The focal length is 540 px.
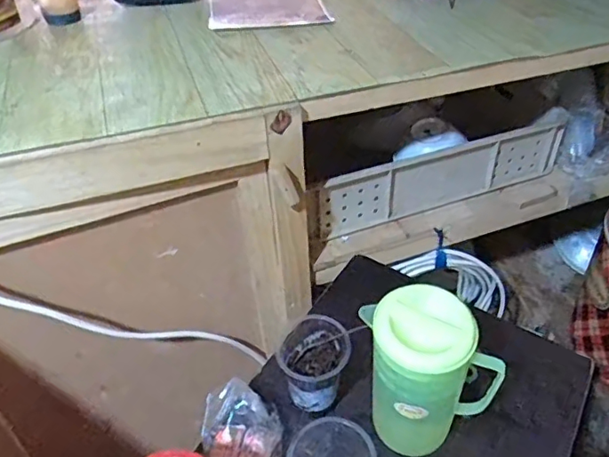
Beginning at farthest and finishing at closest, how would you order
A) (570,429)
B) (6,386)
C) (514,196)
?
1. (514,196)
2. (6,386)
3. (570,429)

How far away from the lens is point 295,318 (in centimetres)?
102.0

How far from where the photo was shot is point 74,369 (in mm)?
941

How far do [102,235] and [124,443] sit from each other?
0.484 m

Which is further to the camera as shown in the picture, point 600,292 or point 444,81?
point 600,292

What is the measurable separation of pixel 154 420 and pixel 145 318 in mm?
272

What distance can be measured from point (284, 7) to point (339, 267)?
550 millimetres

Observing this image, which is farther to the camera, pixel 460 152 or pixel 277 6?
pixel 277 6

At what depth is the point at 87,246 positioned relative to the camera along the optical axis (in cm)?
81.4

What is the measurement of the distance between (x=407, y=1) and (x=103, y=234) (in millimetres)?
702

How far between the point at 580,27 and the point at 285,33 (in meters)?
0.539

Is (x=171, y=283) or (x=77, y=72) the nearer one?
(x=77, y=72)

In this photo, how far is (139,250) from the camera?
2.786 ft

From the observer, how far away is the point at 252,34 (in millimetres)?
903

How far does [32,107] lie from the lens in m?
0.743

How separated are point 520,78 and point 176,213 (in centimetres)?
58.9

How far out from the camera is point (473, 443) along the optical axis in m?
0.703

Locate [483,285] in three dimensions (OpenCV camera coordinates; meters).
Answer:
(0.371, 0.118, 1.111)

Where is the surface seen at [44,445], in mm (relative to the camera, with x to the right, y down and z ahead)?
(-445, 370, 1019)

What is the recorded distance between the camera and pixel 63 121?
0.714 m

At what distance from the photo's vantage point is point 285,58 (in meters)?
0.836

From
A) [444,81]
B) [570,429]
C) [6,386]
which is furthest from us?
[6,386]

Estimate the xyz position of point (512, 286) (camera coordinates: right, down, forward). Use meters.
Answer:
(0.558, 0.154, 1.428)
